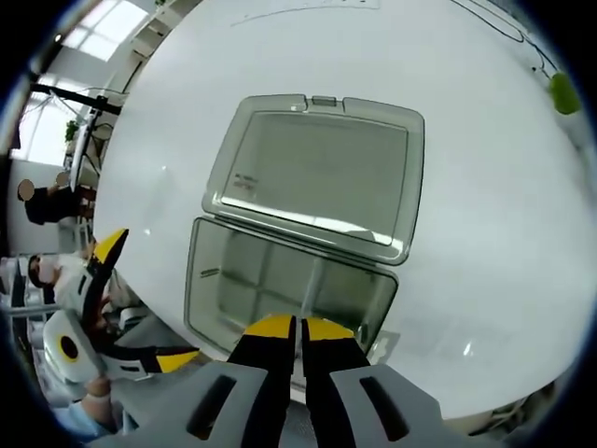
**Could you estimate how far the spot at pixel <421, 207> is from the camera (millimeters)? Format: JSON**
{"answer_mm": 140}

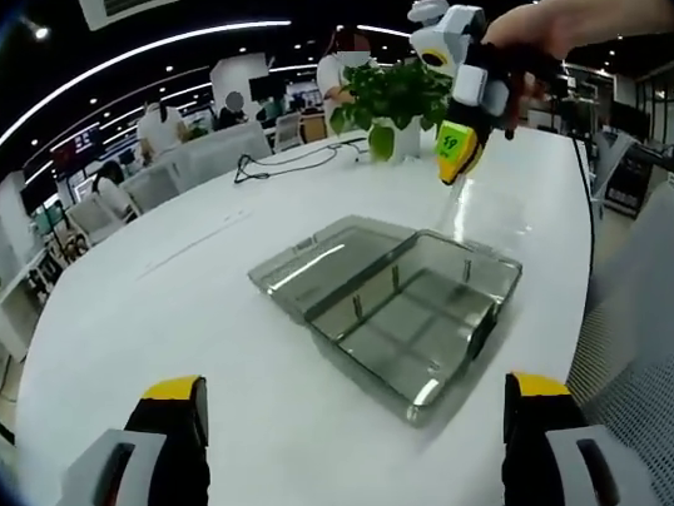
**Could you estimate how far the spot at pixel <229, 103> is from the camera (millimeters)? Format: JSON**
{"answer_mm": 3268}

